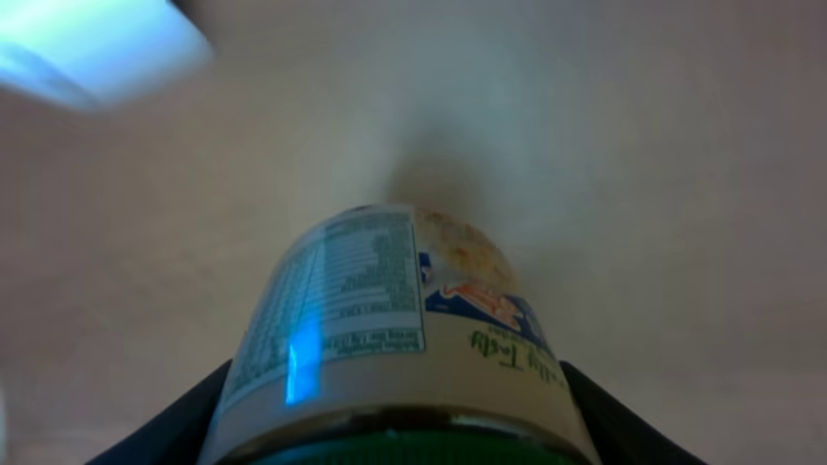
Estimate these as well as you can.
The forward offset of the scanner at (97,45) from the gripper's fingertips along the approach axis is 13.6 cm.
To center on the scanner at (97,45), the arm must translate left.
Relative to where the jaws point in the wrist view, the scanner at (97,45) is 6.9 cm up.
